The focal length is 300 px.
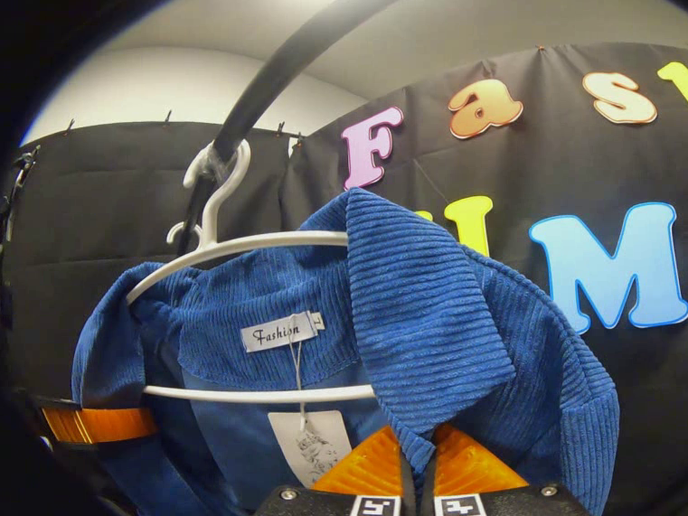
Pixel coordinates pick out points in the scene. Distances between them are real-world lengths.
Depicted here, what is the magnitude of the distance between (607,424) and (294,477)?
0.192 m

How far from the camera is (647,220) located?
35.6 centimetres

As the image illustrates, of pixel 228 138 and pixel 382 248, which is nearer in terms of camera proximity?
pixel 382 248

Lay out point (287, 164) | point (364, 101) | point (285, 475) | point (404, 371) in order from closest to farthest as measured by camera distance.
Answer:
point (404, 371) < point (285, 475) < point (287, 164) < point (364, 101)

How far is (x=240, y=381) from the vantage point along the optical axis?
15.9 centimetres

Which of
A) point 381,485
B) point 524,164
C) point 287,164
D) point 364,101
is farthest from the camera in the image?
point 364,101

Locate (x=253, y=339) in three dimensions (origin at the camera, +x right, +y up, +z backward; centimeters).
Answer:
(-5.6, -5.2, -16.1)

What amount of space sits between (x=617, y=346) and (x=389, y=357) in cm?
63.8

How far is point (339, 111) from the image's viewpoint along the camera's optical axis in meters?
2.226

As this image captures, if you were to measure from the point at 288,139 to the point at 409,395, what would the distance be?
1.513 metres

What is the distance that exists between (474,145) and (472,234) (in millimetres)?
295

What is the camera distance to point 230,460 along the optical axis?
0.502 ft

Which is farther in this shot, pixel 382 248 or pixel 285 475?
pixel 285 475

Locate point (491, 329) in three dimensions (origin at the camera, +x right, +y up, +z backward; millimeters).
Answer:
(55, -31, -97)

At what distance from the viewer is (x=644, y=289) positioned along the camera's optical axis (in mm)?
355

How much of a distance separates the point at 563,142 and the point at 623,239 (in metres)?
0.309

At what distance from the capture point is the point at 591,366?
0.257 ft

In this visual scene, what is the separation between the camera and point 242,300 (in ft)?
0.560

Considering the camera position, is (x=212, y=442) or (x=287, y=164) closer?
(x=212, y=442)

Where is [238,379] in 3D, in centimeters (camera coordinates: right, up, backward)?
(-7.1, -8.1, -16.0)

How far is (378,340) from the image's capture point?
0.106 meters

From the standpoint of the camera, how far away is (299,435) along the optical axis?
146 millimetres

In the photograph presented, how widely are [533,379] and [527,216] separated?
0.618 metres
